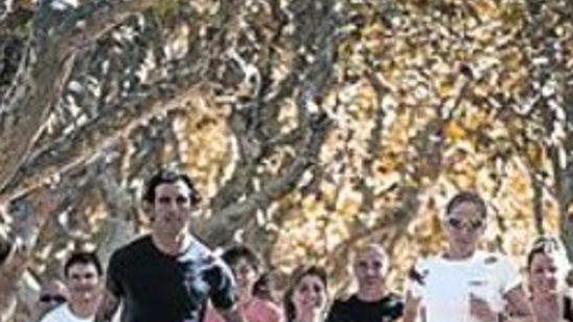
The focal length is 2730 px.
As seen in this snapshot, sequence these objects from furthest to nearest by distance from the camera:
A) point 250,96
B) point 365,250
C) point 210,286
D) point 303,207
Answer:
1. point 303,207
2. point 250,96
3. point 365,250
4. point 210,286

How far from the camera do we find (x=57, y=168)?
15678 millimetres

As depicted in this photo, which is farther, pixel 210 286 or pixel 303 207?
pixel 303 207

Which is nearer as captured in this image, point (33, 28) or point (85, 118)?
point (33, 28)

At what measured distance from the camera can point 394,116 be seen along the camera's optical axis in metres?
32.1

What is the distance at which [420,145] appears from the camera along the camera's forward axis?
30313mm

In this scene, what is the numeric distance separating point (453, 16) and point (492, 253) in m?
10.1

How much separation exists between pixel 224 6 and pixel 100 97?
190 inches

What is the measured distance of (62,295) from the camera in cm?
1586

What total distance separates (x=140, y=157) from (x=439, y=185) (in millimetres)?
9619

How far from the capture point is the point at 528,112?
2592 cm

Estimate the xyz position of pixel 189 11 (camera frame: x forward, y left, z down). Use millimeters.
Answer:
(20803, 737, -1136)

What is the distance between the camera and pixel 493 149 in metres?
29.2

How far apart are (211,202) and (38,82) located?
35.5ft

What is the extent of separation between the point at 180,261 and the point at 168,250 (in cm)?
8

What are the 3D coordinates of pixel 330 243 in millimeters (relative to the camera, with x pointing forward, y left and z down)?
(39354, -631, 1194)

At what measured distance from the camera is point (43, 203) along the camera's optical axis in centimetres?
2086

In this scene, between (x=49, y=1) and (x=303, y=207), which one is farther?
(x=303, y=207)

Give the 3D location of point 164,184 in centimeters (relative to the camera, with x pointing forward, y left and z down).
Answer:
(1316, 59, 11)

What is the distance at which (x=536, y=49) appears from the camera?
73.5ft

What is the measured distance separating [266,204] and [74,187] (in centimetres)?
317

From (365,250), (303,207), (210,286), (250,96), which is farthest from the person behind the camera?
(303,207)

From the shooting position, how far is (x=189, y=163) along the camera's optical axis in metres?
33.0
